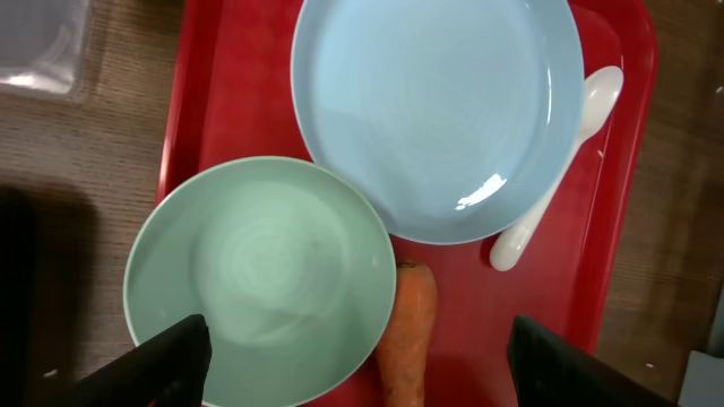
### Is the red tray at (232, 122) leftward or rightward of the gripper?
1) left
2) right
1) left

### From the tips of the fingers, how far is it to the bowl at (263, 254)?
1) 7.1 in
2) 4.9 in
3) 10.3 in
4) 3.4 in
2) 4.9 in

### gripper cam: up or down to line up with the red tray?
1) down
2) up
2) up

### How much more must the gripper move forward for its fingers to be level with the red tray?
1) 5.0 in
2) 8.6 in
1) 5.0 in

